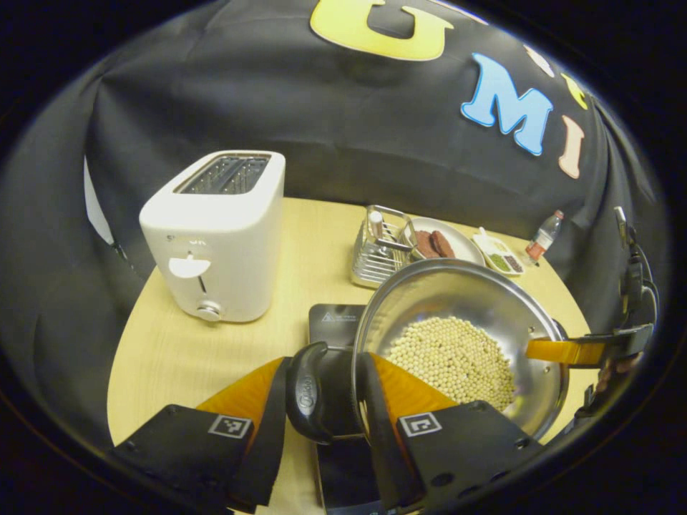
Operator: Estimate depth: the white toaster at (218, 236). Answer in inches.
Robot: 6.1
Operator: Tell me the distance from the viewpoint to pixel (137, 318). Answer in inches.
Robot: 8.0
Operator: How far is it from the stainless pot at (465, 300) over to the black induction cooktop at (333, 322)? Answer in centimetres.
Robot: 16.5
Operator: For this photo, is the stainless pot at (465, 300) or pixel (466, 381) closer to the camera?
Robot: pixel (466, 381)
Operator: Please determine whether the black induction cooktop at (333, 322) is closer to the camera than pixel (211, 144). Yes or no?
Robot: yes
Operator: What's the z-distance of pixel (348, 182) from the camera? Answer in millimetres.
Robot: 526
